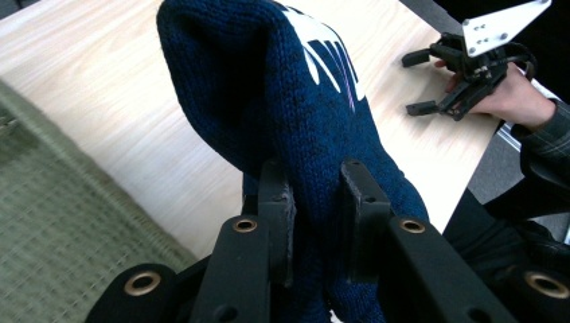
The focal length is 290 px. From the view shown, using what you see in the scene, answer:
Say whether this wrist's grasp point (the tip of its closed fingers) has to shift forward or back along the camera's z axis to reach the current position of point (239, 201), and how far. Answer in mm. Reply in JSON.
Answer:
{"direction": "forward", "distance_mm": 234}

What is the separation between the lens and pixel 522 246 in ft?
1.587

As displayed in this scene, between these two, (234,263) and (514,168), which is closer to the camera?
(234,263)

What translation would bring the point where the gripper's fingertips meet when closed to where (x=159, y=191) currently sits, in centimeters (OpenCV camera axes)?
(-15.3, 2.7, 21.8)

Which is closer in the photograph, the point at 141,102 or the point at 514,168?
the point at 141,102

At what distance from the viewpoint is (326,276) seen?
9.2cm

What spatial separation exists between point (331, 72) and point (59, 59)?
0.393 m

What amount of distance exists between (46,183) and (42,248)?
0.066m

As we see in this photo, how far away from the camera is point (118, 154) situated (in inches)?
13.22

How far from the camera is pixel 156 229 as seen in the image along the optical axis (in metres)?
0.316

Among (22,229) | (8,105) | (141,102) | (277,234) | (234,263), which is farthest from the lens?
(141,102)

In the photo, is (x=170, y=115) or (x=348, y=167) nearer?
(x=348, y=167)

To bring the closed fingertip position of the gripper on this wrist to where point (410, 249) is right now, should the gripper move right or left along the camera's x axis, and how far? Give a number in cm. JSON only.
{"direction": "right", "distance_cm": 1.7}

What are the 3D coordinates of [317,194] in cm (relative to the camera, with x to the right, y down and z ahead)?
(1.0, 1.0, 8.8)

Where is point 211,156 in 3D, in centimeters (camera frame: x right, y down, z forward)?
(-9.0, -0.6, 35.8)

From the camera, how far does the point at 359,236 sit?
0.077 meters

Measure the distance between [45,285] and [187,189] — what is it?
0.513 feet

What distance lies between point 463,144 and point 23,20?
62.8 centimetres

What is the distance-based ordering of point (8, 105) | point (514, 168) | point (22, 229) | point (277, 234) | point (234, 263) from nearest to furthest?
point (234, 263) < point (277, 234) < point (8, 105) < point (22, 229) < point (514, 168)

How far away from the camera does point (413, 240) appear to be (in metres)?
0.066

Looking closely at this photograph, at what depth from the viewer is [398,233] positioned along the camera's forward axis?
6.8cm

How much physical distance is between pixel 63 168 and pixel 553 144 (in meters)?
0.635

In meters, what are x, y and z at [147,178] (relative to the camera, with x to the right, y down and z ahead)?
(-0.158, 0.019, 0.333)

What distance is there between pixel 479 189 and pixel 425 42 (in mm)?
973

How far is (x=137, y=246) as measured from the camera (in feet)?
0.990

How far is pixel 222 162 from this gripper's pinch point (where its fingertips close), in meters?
0.259

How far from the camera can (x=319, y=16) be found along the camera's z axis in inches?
18.68
